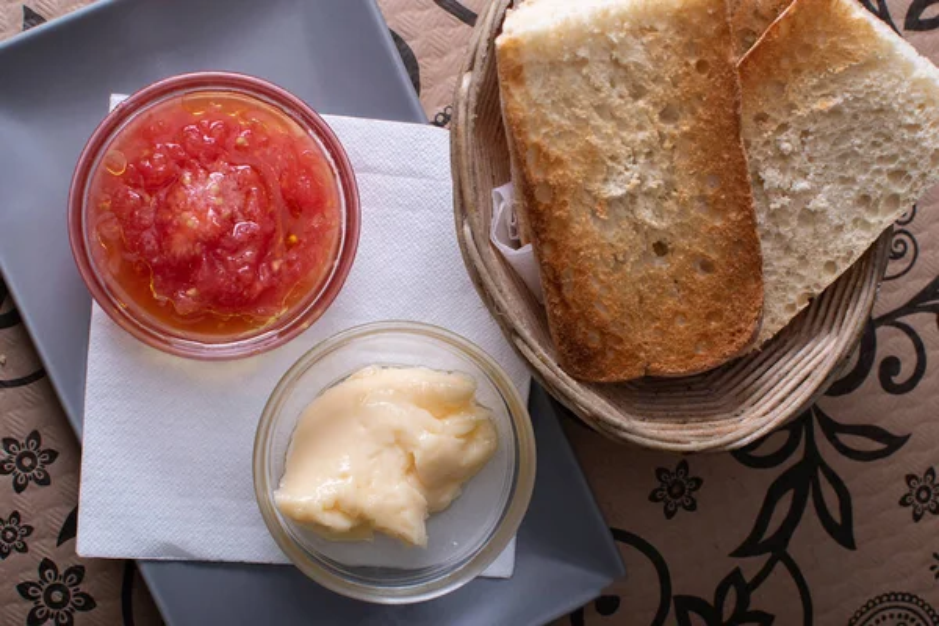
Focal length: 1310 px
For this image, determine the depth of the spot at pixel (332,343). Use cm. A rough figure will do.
42 centimeters
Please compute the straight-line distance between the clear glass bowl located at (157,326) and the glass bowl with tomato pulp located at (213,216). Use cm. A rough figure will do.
4 centimeters
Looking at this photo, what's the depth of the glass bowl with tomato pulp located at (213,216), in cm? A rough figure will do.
40 centimeters
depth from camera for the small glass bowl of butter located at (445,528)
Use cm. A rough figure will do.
43 centimeters
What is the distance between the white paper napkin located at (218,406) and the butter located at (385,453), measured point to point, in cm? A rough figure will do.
6 centimeters
